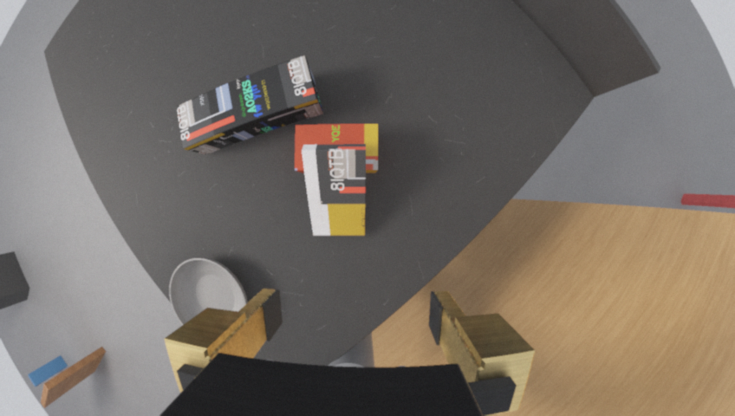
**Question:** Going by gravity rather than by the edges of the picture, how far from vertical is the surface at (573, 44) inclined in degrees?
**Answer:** 0

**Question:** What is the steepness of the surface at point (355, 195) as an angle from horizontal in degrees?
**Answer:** 37

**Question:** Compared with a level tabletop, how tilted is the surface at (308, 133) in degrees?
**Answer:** 0

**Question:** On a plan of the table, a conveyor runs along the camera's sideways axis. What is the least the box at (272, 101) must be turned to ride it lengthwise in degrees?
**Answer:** 16

